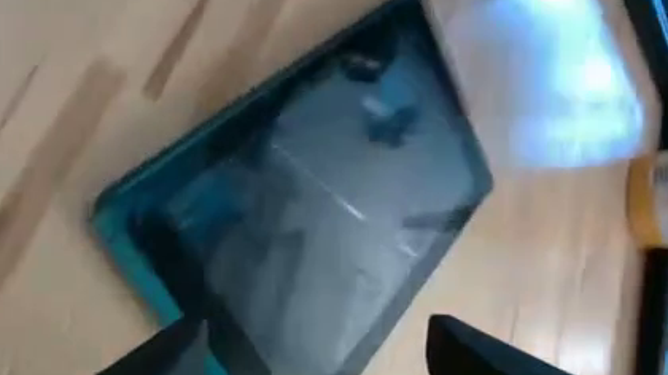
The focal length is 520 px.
(1) How far ahead along the tool axis is the tablet from the TCP (millimetres)?
Solution: 67
(2) Left of the end effector or right of it, where's the tablet?
Solution: left
